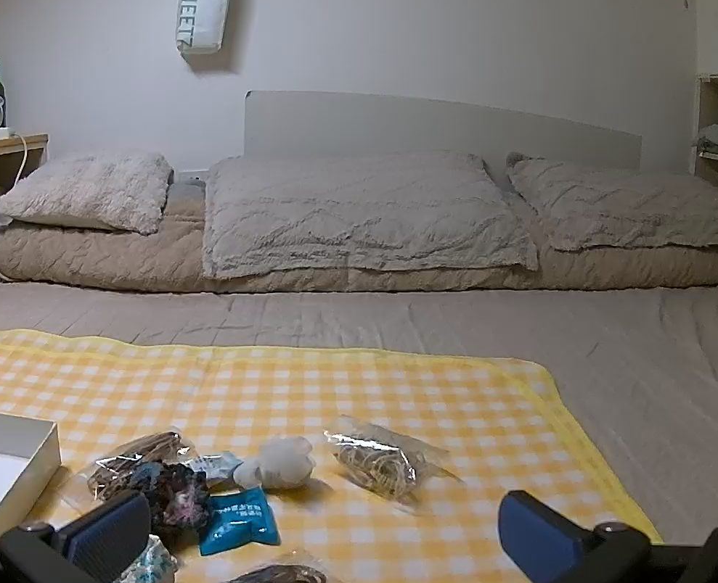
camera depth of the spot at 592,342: 87 centimeters
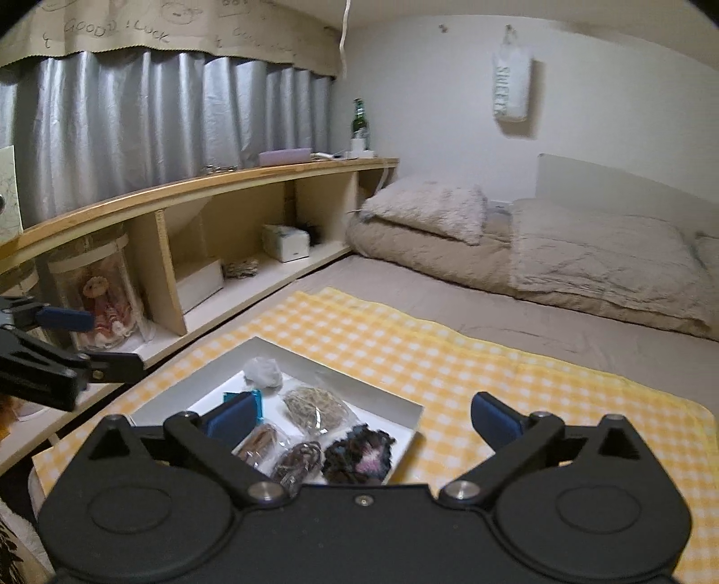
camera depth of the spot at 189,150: 76 centimeters
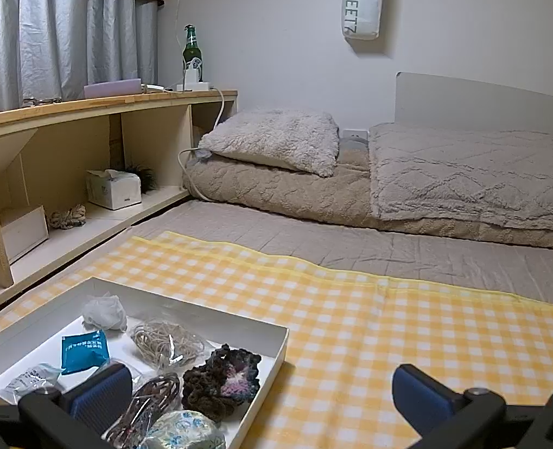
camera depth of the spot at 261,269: 74 centimeters
